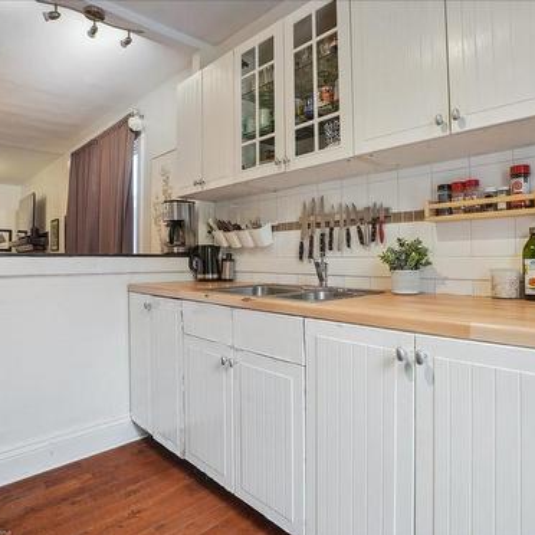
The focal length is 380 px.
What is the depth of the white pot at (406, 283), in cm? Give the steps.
Edge pixels: (391, 281), (421, 281)
True size across the line of sight ≈ 12.1 cm
Size in pixels = 421 - 391 = 30 px
Depth = focal length × true size / size in pixels = 380 × 12.1 / 30 = 153.3 cm
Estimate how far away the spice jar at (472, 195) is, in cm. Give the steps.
Edge pixels: (472, 178), (473, 212)
True size across the line of sight ≈ 12.5 cm
Size in pixels = √((473 - 472)² + (212 - 178)²) = 34 px
Depth = focal length × true size / size in pixels = 380 × 12.5 / 34 = 139.7 cm
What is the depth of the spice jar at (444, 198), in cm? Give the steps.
Edge pixels: (443, 183), (443, 215)
True size across the line of sight ≈ 12.1 cm
Size in pixels = 215 - 183 = 32 px
Depth = focal length × true size / size in pixels = 380 × 12.1 / 32 = 143.7 cm
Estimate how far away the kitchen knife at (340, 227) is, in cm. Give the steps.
Edge pixels: (340, 203), (340, 251)
True size across the line of sight ≈ 23.0 cm
Size in pixels = 251 - 203 = 48 px
Depth = focal length × true size / size in pixels = 380 × 23.0 / 48 = 182.1 cm
